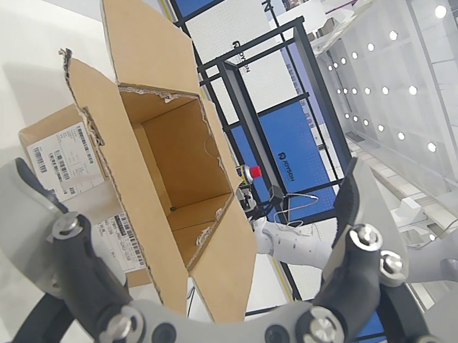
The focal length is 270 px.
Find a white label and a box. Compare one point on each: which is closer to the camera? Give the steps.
White label: pixel (63, 160), depth ≈ 31.7 cm
Box: pixel (159, 144), depth ≈ 61.9 cm
Depths: 31.7 < 61.9
Answer: white label
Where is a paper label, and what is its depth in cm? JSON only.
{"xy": [115, 231], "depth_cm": 28.4}
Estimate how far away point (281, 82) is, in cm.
316.3
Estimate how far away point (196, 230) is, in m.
0.431
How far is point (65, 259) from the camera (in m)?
0.070
